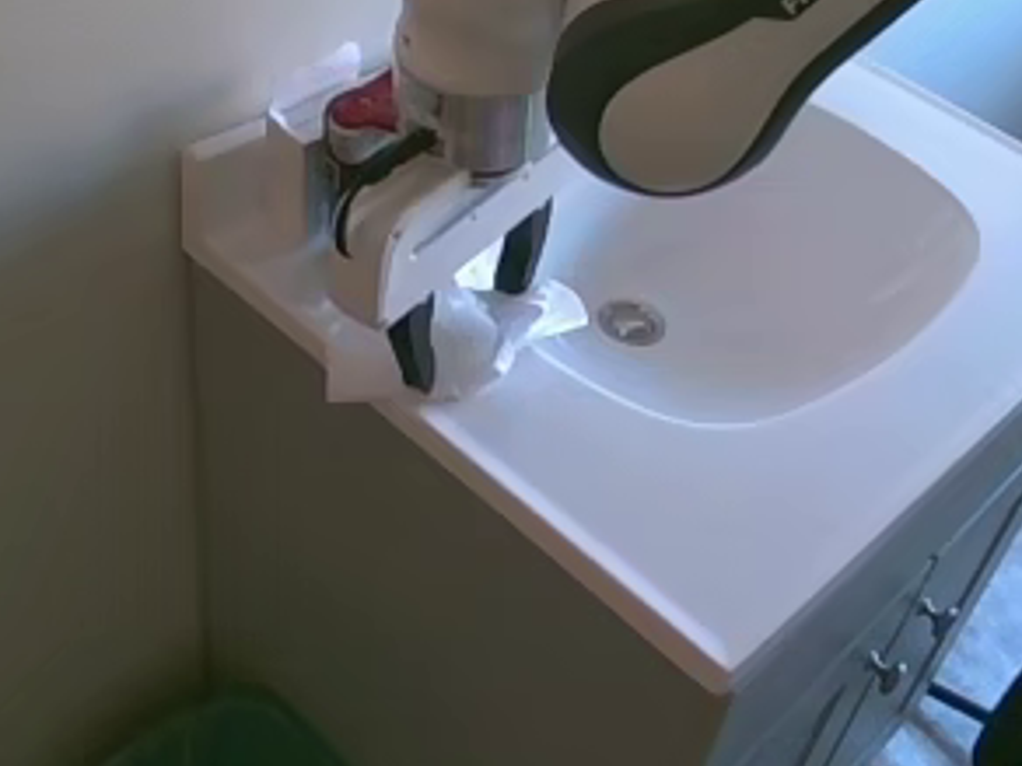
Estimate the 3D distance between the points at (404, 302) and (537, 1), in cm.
17.9
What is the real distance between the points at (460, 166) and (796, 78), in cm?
19.8
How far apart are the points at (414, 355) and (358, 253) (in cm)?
11.6
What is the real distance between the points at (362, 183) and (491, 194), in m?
0.098
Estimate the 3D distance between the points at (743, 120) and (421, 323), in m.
0.265
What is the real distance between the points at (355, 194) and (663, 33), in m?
0.188
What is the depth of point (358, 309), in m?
0.716
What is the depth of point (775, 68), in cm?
55.8
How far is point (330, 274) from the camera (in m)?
0.717
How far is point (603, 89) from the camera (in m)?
0.566
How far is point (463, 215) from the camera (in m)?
0.735
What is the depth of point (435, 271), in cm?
74.0
